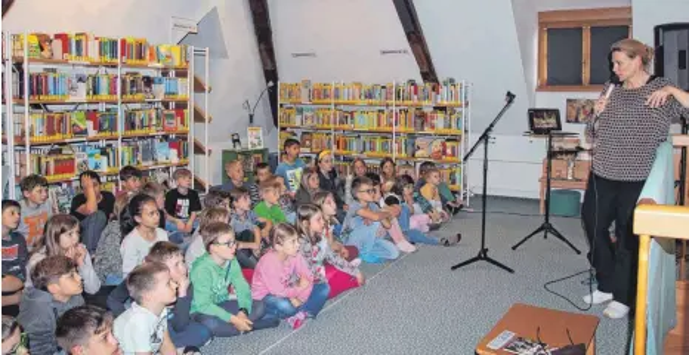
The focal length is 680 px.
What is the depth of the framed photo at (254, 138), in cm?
1041.8
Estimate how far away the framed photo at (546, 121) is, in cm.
674.6
